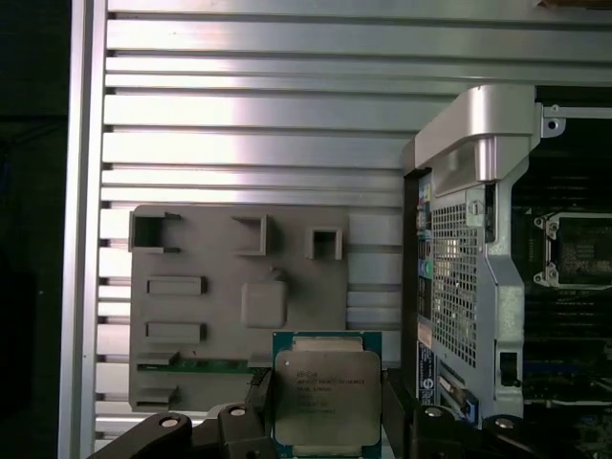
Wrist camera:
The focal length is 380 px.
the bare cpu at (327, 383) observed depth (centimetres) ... 15.1
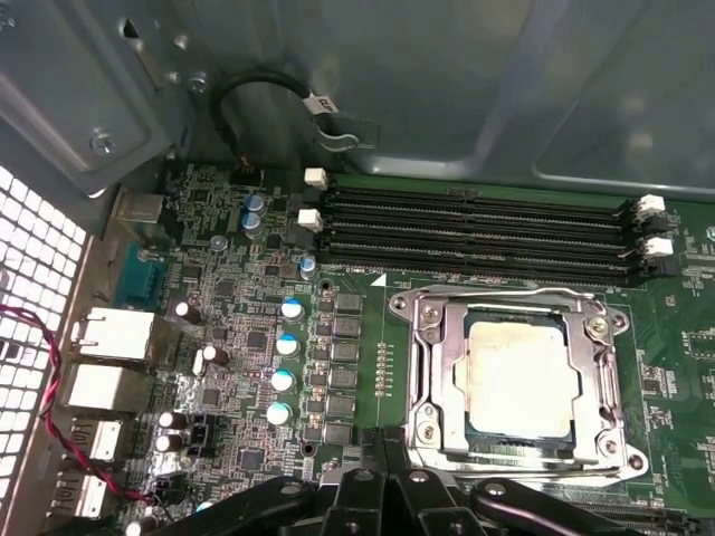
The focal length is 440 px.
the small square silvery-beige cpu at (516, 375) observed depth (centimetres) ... 17.4
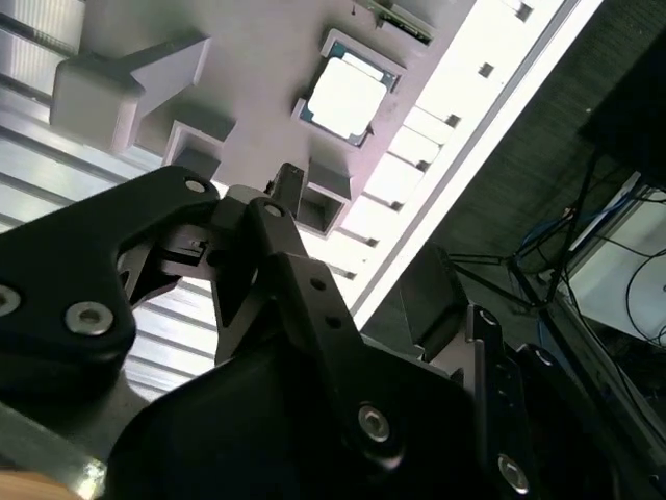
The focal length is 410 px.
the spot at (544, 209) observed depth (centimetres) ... 128.5
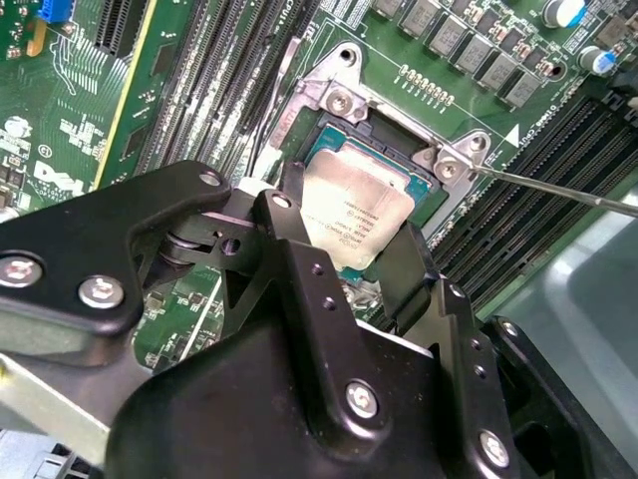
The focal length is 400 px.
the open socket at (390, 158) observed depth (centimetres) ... 14.5
